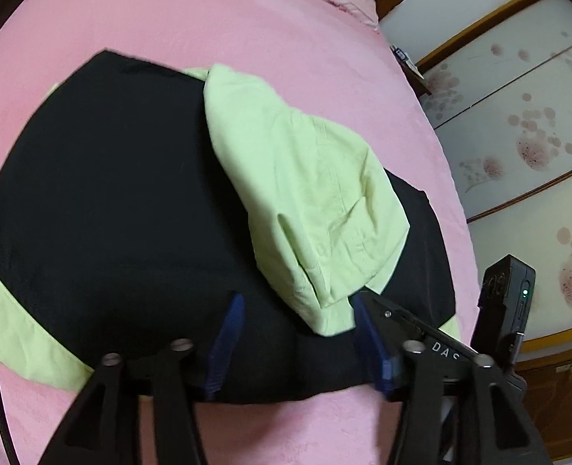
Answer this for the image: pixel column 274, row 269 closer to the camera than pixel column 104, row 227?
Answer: nope
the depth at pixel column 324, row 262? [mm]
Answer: about 189 mm
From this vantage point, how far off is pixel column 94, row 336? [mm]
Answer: about 106 mm
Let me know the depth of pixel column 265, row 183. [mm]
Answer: about 171 mm
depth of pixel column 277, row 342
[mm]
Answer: about 172 mm
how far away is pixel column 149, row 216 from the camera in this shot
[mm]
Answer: about 152 mm
